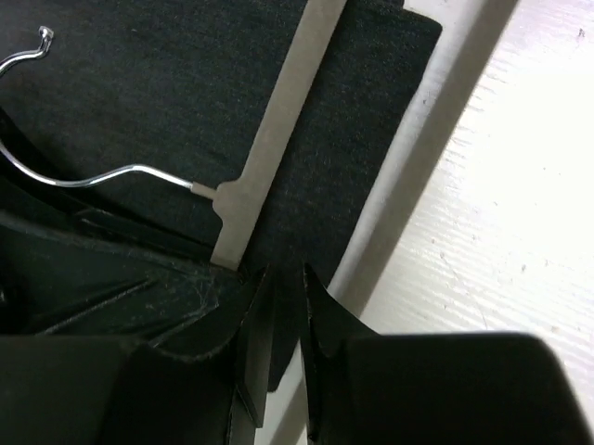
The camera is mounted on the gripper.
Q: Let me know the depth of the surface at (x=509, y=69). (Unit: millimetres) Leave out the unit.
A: 148
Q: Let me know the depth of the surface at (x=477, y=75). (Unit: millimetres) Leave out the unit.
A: 150
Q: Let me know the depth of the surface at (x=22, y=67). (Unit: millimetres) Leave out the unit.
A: 179
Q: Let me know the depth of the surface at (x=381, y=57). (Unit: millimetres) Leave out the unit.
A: 151
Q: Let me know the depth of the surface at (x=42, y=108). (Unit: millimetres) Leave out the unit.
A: 177
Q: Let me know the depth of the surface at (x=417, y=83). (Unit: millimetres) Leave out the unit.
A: 151
